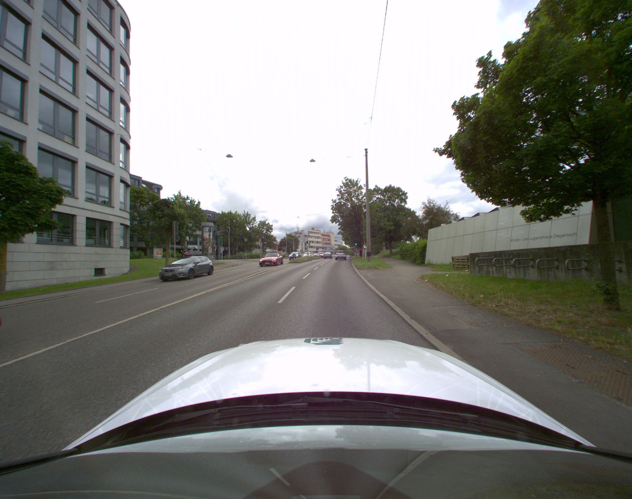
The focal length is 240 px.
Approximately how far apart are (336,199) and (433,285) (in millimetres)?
25215

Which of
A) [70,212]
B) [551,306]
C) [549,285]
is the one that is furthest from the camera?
[70,212]

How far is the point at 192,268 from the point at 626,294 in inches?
701

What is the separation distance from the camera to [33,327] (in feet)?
14.4

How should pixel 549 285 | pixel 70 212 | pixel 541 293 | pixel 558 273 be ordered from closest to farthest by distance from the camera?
pixel 541 293, pixel 549 285, pixel 558 273, pixel 70 212

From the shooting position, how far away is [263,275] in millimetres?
14514

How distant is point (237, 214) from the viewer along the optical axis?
67.6 m

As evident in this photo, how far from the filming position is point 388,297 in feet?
24.1

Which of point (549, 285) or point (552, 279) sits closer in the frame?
point (549, 285)

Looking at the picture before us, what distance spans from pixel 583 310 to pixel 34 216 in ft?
62.8

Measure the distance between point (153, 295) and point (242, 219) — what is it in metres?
65.9

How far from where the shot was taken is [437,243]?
19.5 meters

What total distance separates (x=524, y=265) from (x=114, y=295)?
15.2 meters

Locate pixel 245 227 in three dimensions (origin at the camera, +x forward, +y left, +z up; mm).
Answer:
(69854, 22182, 5873)

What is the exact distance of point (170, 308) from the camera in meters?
6.25

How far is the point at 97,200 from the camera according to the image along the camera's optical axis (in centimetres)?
1732

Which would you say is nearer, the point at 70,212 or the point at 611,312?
the point at 611,312

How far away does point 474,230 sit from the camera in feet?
48.7

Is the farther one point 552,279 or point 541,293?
point 552,279

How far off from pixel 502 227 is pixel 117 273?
26.4 m

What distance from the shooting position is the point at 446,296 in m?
6.91

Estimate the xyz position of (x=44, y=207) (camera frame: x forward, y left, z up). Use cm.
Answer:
(1045, 1221, 177)

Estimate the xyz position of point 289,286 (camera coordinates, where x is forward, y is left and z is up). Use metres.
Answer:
(9.93, 1.30, -1.60)
